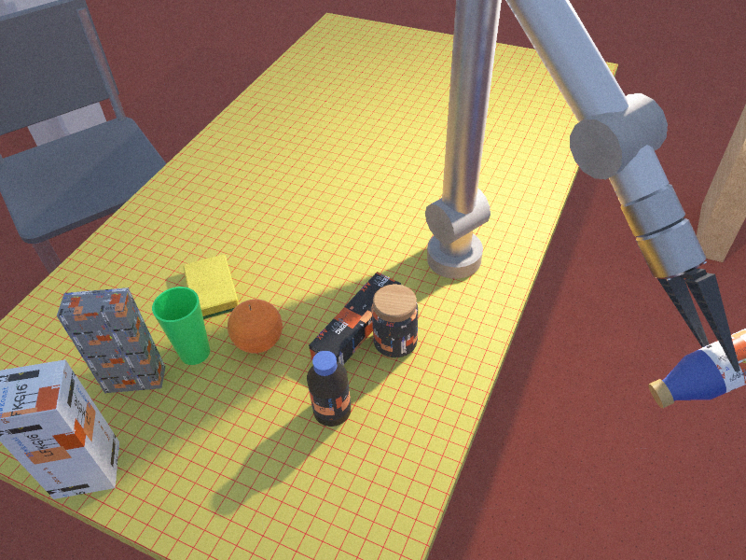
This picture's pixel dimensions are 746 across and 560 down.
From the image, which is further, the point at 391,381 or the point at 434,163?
the point at 434,163

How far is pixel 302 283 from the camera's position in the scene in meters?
1.085

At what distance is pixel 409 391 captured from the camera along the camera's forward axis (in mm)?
934

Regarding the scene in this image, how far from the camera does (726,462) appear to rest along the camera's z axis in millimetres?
1709

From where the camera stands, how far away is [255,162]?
1.313 m

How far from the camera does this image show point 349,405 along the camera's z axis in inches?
35.26

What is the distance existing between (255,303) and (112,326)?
0.668 ft

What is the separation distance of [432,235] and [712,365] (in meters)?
0.543

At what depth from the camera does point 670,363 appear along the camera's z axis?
1925mm

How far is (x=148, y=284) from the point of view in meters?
1.097

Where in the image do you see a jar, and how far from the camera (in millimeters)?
[394,320], 908 millimeters

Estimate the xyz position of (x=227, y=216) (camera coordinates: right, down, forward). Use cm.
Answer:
(-27.0, -11.8, 120.7)

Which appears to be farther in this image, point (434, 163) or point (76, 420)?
point (434, 163)

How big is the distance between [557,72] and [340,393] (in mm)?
467

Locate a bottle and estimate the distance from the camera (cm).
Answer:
(328, 389), 83.9 cm

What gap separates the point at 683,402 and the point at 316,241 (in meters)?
1.259

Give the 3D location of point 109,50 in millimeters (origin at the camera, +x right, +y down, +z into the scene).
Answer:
(-1354, -1177, 3352)

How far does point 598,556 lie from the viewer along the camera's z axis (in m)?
1.561

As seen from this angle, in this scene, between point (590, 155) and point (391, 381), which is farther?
point (391, 381)
